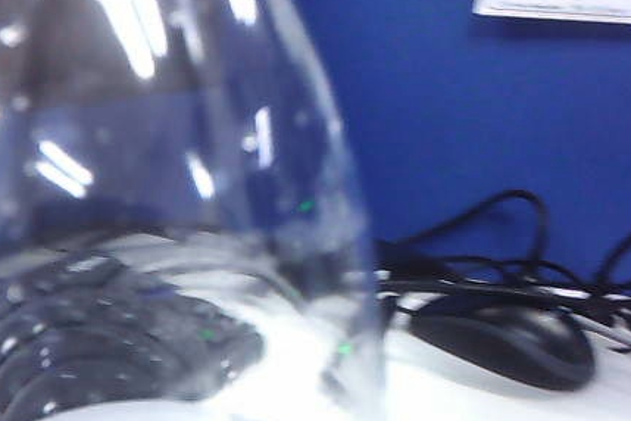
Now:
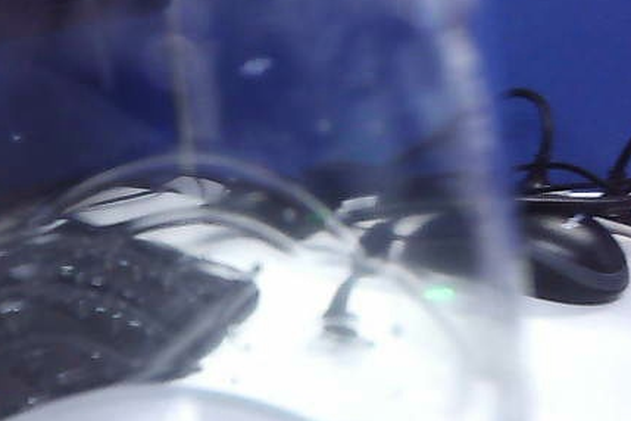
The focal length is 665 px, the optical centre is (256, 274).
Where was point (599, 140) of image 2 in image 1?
[588, 246]
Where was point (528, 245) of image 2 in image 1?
[510, 331]
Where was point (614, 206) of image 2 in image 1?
[589, 307]
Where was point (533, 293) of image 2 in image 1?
[509, 374]
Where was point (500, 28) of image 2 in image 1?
[508, 136]
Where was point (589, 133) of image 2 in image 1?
[580, 238]
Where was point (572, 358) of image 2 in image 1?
out of view
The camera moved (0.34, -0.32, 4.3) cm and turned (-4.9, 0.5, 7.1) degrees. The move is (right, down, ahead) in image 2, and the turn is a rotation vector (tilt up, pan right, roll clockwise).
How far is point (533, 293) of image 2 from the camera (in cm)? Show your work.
Match in image 1: (509, 374)
Lens distortion: small
Without the rotation = (509, 374) rotated by (4.9, -0.5, -7.1) degrees = (507, 285)
Disparity in x = 507 - 533 = -26 px
Pixels from centre = 507 - 256 = 251 px
Depth = (focal length × move right - pixels from centre × move ahead) / disparity = (665 × 0.34 - 251 × 4.3) / (-26) = (226.1 - 1079.3) / (-26) = -853.2 / (-26) = 32.8 cm
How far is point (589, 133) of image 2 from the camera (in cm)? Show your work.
Match in image 1: (580, 238)
Lens distortion: small
Without the rotation = (580, 238) rotated by (4.9, -0.5, -7.1) degrees = (566, 141)
Disparity in x = 566 - 589 = -23 px
Pixels from centre = 566 - 256 = 310 px
Depth = (focal length × move right - pixels from centre × move ahead) / disparity = (665 × 0.34 - 310 × 4.3) / (-23) = (226.1 - 1333) / (-23) = -1106.9 / (-23) = 48.1 cm
